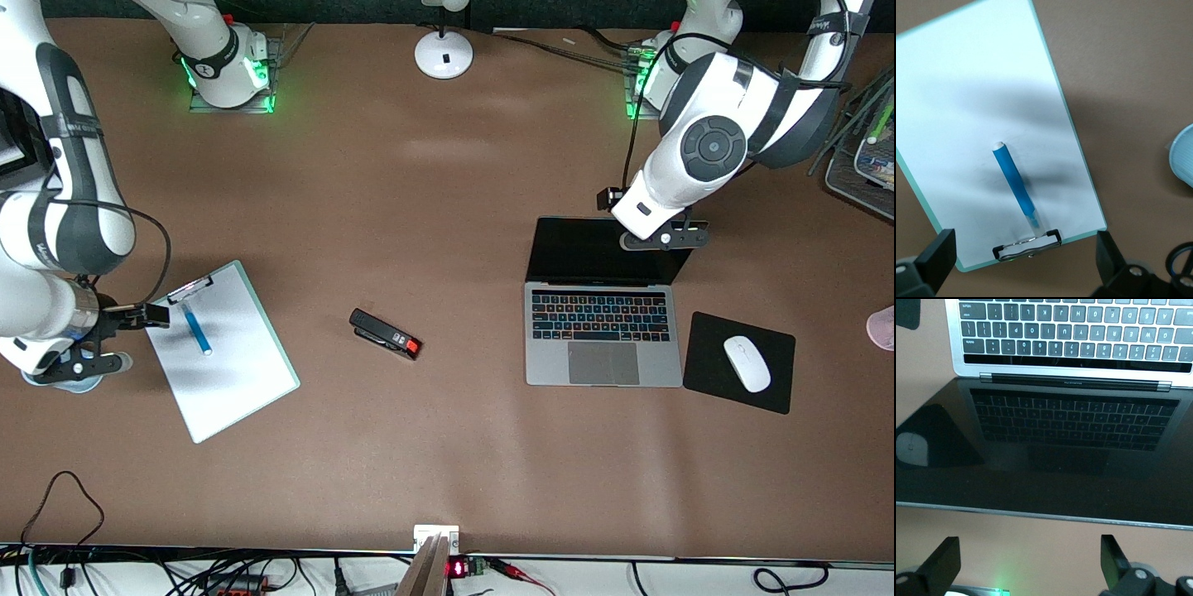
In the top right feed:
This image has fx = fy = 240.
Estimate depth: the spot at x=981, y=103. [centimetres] approximately 27.6 centimetres
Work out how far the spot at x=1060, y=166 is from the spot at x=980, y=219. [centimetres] approximately 13.0 centimetres
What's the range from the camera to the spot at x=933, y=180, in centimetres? approximately 30.4 centimetres
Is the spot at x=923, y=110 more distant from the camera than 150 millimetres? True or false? true
